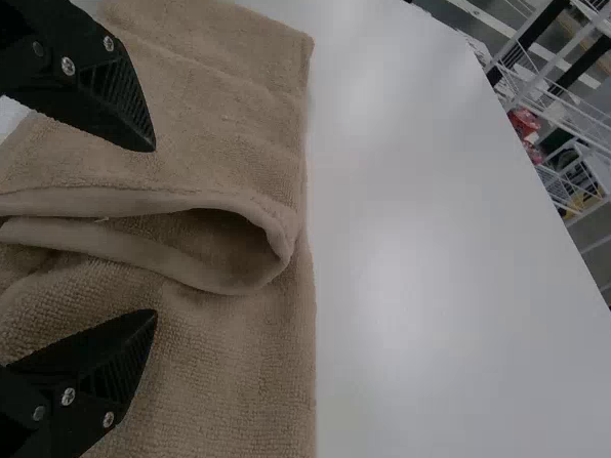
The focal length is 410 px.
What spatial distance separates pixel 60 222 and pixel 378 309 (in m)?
0.20

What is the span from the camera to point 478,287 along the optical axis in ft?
1.13

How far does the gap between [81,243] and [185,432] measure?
0.337 ft

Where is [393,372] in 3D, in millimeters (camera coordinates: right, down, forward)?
(55, 91, 255)

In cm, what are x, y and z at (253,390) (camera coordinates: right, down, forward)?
(-2.6, 8.3, 20.5)

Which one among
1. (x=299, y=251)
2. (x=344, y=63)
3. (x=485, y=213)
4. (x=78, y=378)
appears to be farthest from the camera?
(x=344, y=63)

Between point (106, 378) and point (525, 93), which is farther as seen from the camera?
point (525, 93)

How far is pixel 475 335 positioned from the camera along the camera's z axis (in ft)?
1.00

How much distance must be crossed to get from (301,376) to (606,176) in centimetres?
208.1

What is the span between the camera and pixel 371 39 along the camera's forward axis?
58.5cm

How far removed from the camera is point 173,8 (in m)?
0.36

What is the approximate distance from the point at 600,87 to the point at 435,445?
2642mm

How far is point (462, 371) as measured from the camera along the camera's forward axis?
280 millimetres

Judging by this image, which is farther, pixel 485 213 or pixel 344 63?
pixel 344 63

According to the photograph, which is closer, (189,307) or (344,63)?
(189,307)

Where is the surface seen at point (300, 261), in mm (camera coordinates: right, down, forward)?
(-3, 21, 257)

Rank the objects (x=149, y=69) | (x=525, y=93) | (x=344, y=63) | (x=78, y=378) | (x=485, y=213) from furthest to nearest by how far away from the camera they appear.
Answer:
(x=525, y=93)
(x=344, y=63)
(x=485, y=213)
(x=149, y=69)
(x=78, y=378)

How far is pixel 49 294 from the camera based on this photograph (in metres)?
0.18

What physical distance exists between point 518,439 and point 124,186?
29.1cm

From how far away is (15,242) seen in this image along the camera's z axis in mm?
190

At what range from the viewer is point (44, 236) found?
0.632ft

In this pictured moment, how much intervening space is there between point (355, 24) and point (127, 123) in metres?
0.54

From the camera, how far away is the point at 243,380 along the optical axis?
0.21 m
